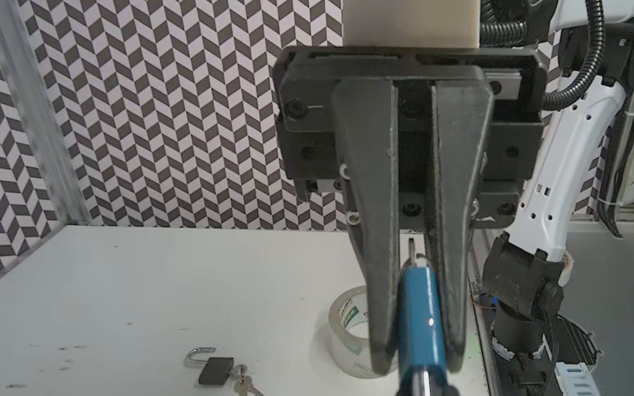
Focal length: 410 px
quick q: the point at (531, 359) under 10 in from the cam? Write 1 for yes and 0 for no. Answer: 0
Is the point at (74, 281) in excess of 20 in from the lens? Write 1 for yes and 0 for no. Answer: 1
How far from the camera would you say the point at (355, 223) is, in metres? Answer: 0.133 m.
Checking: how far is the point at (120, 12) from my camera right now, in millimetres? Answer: 738 mm.
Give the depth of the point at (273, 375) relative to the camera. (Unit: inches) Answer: 20.7 in.
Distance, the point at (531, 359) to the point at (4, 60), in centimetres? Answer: 88.0 cm.
